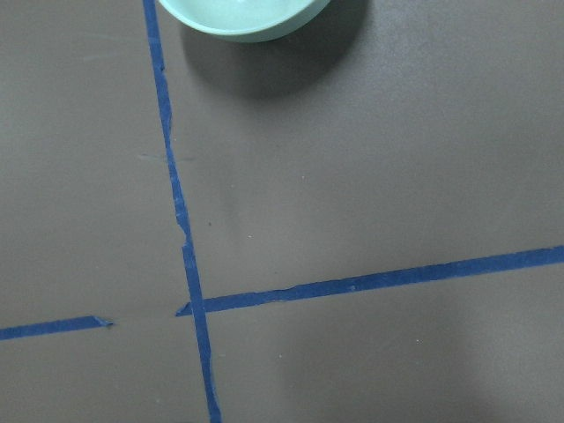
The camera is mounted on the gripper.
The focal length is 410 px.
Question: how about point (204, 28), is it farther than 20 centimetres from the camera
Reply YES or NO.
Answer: YES.

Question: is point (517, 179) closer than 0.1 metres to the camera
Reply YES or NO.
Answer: NO.

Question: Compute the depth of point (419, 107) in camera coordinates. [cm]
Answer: Around 25.8 centimetres.

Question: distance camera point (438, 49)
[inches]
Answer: Around 10.0 inches.

